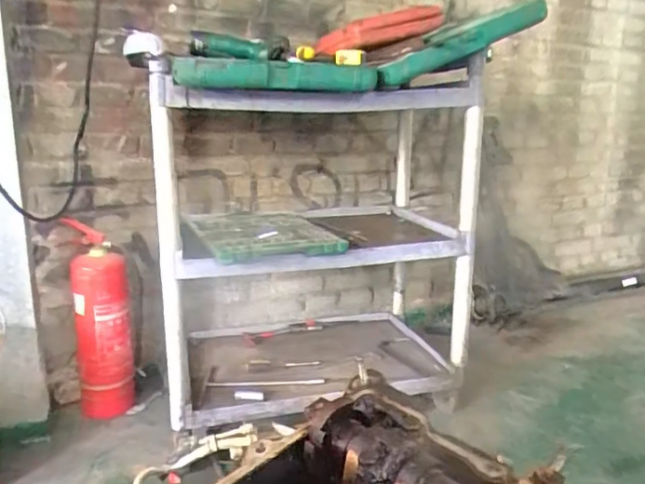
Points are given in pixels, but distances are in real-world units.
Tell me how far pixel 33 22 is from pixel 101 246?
0.525m

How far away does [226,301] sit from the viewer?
1532 mm

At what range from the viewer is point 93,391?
1323 mm

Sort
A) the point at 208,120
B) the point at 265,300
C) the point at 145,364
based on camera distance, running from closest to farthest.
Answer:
1. the point at 208,120
2. the point at 145,364
3. the point at 265,300

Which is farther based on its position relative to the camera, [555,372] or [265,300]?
[265,300]

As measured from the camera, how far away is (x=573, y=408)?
4.283ft

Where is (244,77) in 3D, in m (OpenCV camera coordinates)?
(-0.134, -0.282, 0.942)

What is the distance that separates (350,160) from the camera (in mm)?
1609

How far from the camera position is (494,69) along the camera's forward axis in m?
1.671

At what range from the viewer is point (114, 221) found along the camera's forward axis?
4.622 feet

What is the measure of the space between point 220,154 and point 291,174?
0.712ft

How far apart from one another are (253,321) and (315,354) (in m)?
0.323

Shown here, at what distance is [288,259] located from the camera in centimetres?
109.9

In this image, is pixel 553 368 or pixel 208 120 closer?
pixel 208 120

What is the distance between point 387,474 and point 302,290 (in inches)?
55.00

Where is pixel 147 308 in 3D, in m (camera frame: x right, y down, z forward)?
(-0.515, 0.196, 1.615)

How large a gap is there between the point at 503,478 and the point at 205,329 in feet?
4.205

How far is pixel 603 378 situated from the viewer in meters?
1.387

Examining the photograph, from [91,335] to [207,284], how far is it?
1.069ft

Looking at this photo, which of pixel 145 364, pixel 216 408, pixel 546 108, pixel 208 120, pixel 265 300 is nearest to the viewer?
pixel 216 408

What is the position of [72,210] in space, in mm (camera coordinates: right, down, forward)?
(-630, -78, 1380)

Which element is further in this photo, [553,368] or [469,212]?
[553,368]

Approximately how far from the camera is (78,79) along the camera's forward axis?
127.0cm
